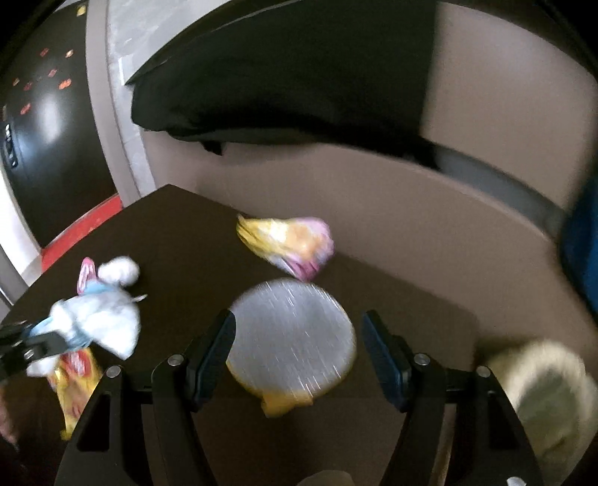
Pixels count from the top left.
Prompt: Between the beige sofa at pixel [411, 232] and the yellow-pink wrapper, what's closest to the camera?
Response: the beige sofa

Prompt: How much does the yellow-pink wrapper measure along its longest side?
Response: 9.6 centimeters

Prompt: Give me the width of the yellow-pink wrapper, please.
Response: 5.8 centimeters

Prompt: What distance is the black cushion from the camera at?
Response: 17.3 centimeters

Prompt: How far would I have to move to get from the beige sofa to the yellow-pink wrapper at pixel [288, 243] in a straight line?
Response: 12.9 centimeters

